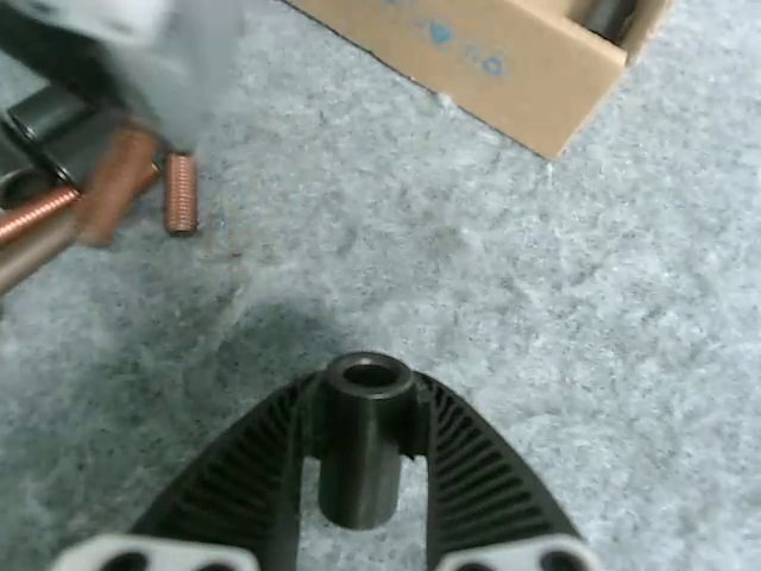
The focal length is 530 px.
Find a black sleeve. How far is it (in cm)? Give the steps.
Position in the image: (362, 463)
Edge pixels: (357, 530), (378, 354)
Apparent span = √((378 - 357)² + (530 - 354)²) = 177 px
Real span ≈ 3.9 cm
Depth = focal length · real span / apparent span = 530 · 3.9 / 177 = 11.7 cm
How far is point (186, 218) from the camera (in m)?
0.170
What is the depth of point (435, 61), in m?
0.201
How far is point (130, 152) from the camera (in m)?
0.119
